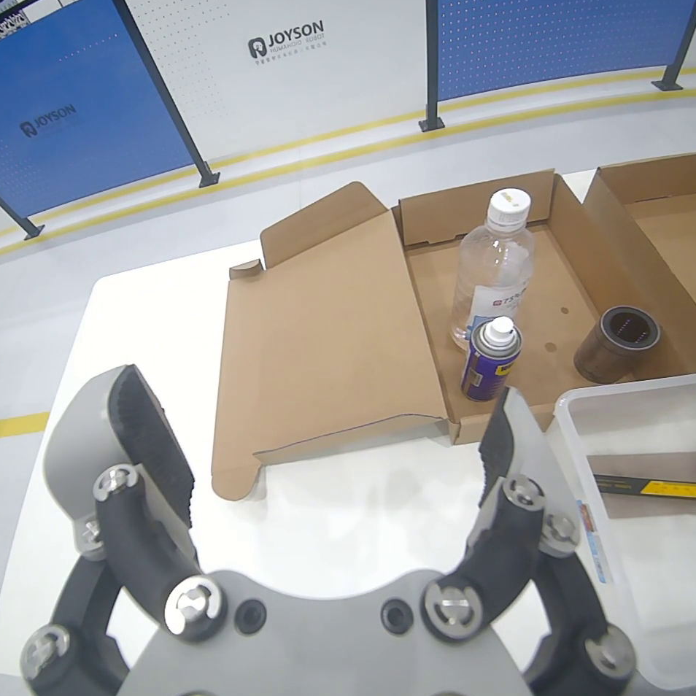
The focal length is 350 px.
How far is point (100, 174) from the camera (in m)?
2.302
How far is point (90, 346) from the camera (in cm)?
55.8
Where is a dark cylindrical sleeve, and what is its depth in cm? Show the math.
Location: (615, 346)
Endpoints: (587, 380), (644, 312)
Span in the image = √((644 − 587)² + (380 − 312)²) = 89 px
Physical span ≈ 8.3 cm
Distance = focal length × physical span / span in the image = 350 × 8.3 / 89 = 32.6 cm
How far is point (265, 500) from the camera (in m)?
0.381
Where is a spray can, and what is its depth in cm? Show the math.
Location: (490, 364)
Endpoints: (467, 355), (513, 363)
Span in the image = √((513 − 467)² + (363 − 355)²) = 47 px
Physical span ≈ 4.0 cm
Distance = focal length × physical span / span in the image = 350 × 4.0 / 47 = 29.8 cm
